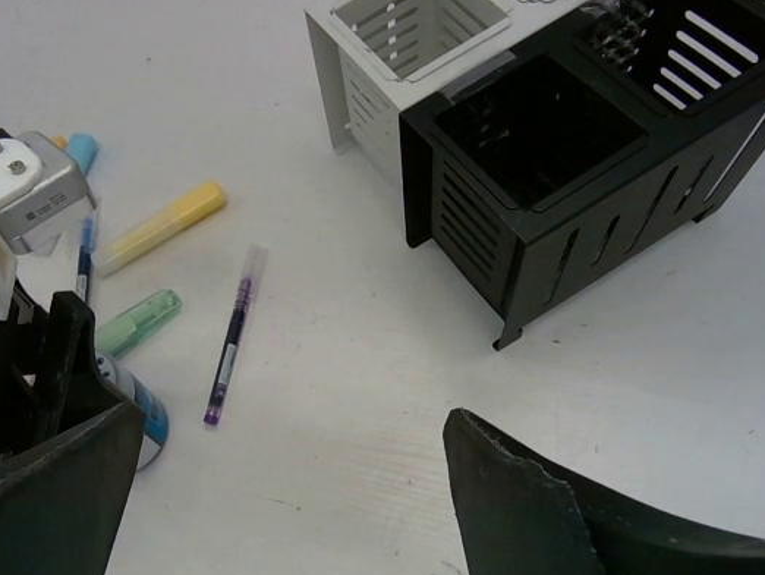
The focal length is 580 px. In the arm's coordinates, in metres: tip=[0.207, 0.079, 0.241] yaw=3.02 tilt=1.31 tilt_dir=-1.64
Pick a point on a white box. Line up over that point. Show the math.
White box: pixel (453, 31)
Where the gripper would land: (375, 531)
Error right in the image ≈ 0.072 m
Error up in the image ≈ 0.306 m
Image right, in the arm's axes = (cos(yaw), sin(yaw)) = (cos(3.02), sin(3.02)) = (-0.993, 0.121)
Image up, in the arm's axes = (-sin(yaw), cos(yaw)) = (-0.121, -0.993)
Move = error right × image right + error up × image up = 0.072 × (-0.993, 0.121) + 0.306 × (-0.121, -0.993) = (-0.109, -0.295) m
Goal = tip + move = (0.207, 0.079) + (-0.109, -0.295) = (0.098, -0.216) m
Length of the move = √((-0.109)² + (-0.295)²) = 0.314 m
Lined up before the move (within 0.02 m)? 0.314 ≥ 0.02, so no
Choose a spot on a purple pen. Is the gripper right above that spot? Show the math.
Purple pen: pixel (254, 263)
Where the gripper would land: (375, 531)
Error right in the image ≈ -0.086 m
Error up in the image ≈ 0.200 m
Image right, in the arm's axes = (cos(yaw), sin(yaw)) = (cos(3.02), sin(3.02)) = (-0.993, 0.121)
Image up, in the arm's axes = (-sin(yaw), cos(yaw)) = (-0.121, -0.993)
Move = error right × image right + error up × image up = -0.086 × (-0.993, 0.121) + 0.200 × (-0.121, -0.993) = (0.061, -0.209) m
Goal = tip + move = (0.207, 0.079) + (0.061, -0.209) = (0.268, -0.130) m
Length of the move = √(0.061² + (-0.209)²) = 0.218 m
Lined up (within 0.02 m)? 0.218 ≥ 0.02, so no
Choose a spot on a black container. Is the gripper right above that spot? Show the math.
Black container: pixel (623, 121)
Where the gripper would land: (375, 531)
Error right in the image ≈ 0.144 m
Error up in the image ≈ 0.180 m
Image right, in the arm's axes = (cos(yaw), sin(yaw)) = (cos(3.02), sin(3.02)) = (-0.993, 0.121)
Image up, in the arm's axes = (-sin(yaw), cos(yaw)) = (-0.121, -0.993)
Move = error right × image right + error up × image up = 0.144 × (-0.993, 0.121) + 0.180 × (-0.121, -0.993) = (-0.165, -0.161) m
Goal = tip + move = (0.207, 0.079) + (-0.165, -0.161) = (0.042, -0.082) m
Length of the move = √((-0.165)² + (-0.161)²) = 0.231 m
Lined up (within 0.02 m)? 0.231 ≥ 0.02, so no
